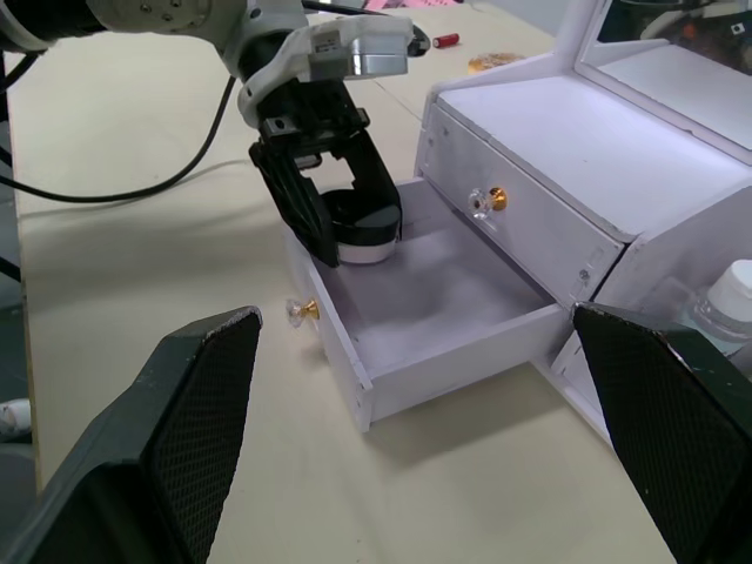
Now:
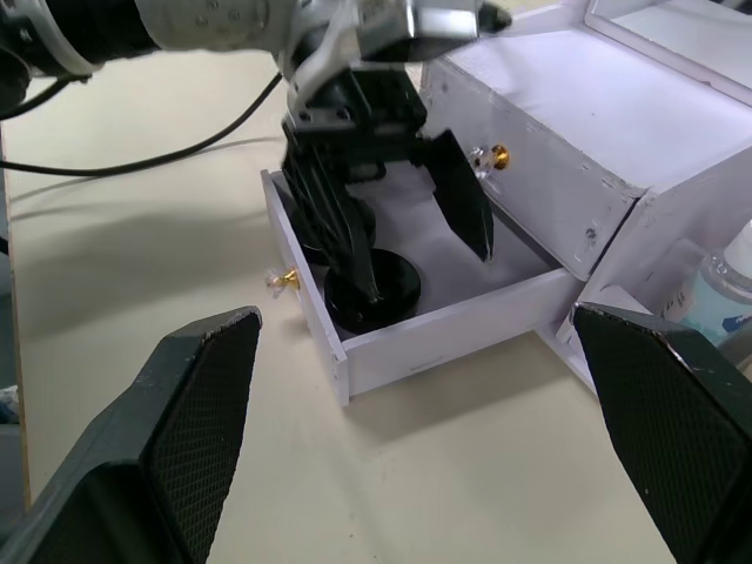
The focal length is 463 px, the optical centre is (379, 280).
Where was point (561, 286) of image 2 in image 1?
[556, 320]
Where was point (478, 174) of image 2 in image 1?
[477, 215]
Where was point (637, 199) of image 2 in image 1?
[628, 244]
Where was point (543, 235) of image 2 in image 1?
[539, 273]
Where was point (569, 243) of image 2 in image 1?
[563, 282]
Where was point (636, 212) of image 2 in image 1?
[627, 256]
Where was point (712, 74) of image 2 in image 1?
[693, 123]
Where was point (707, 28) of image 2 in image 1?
[687, 78]
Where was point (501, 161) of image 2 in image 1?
[499, 203]
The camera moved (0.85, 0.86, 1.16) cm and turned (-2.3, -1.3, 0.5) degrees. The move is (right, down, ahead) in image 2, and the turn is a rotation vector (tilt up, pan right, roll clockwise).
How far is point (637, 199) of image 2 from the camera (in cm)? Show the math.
Match in image 1: (628, 244)
Lens distortion: small
With the camera's turn undone = (628, 244) rotated by (2.3, 1.3, -0.5) degrees = (642, 222)
Shift in y = 222 - 199 = 23 px
Pixels from centre = 222 - 280 = -58 px
Depth = (focal length × move down - pixels from centre × move ahead) / shift = (463 × 0.86 - (-58) × 1.16) / 23 = (398.18 - (-67.28)) / 23 = 465.46 / 23 = 20.2 cm
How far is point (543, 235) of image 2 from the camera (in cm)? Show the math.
Match in image 1: (539, 273)
Lens distortion: small
With the camera's turn undone = (539, 273) rotated by (2.3, 1.3, -0.5) degrees = (551, 253)
Shift in y = 253 - 235 = 18 px
Pixels from centre = 253 - 280 = -27 px
Depth = (focal length × move down - pixels from centre × move ahead) / shift = (463 × 0.86 - (-27) × 1.16) / 18 = (398.18 - (-31.32)) / 18 = 429.5 / 18 = 23.9 cm
